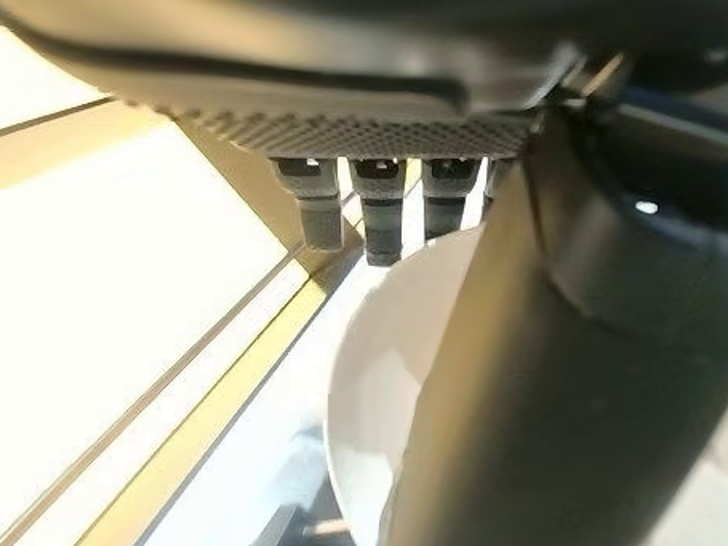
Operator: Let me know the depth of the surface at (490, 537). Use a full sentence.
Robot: The distance between the camera and the surface at (490, 537) comes out to 6.7 centimetres.
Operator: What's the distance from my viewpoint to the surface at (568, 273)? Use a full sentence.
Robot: From the viewpoint of this photo, the surface at (568, 273) is 4.9 centimetres away.
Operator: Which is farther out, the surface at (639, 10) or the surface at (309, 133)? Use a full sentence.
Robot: In terms of distance to the camera, between the surface at (639, 10) and the surface at (309, 133) the larger belongs to the surface at (309, 133).
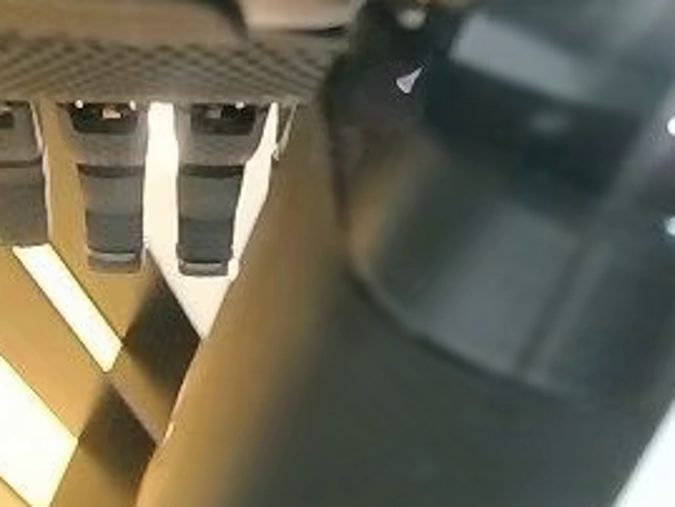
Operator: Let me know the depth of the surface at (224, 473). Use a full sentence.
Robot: The distance between the camera and the surface at (224, 473) comes out to 6.6 centimetres.
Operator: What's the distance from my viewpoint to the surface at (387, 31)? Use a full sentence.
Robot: From the viewpoint of this photo, the surface at (387, 31) is 6.1 centimetres away.
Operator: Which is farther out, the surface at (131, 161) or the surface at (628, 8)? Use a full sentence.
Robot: In terms of distance to the camera, between the surface at (131, 161) and the surface at (628, 8) the larger belongs to the surface at (131, 161).
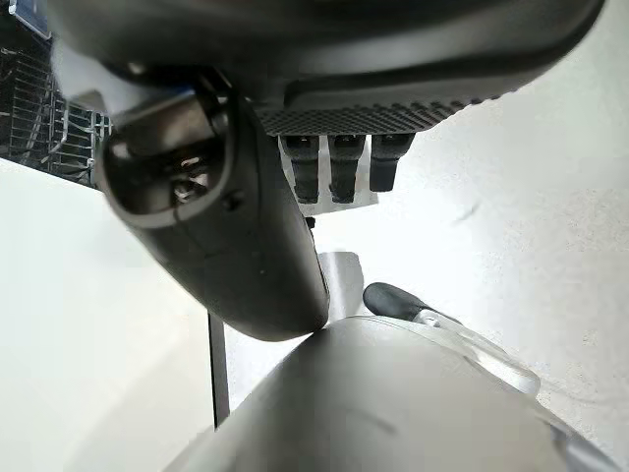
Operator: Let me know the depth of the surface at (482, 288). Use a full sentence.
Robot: The distance between the camera and the surface at (482, 288) comes out to 58.2 centimetres.
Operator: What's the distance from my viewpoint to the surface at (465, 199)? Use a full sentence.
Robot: From the viewpoint of this photo, the surface at (465, 199) is 60.9 centimetres away.
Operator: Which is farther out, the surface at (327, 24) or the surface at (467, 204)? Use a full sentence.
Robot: In terms of distance to the camera, between the surface at (327, 24) and the surface at (467, 204) the larger belongs to the surface at (467, 204).
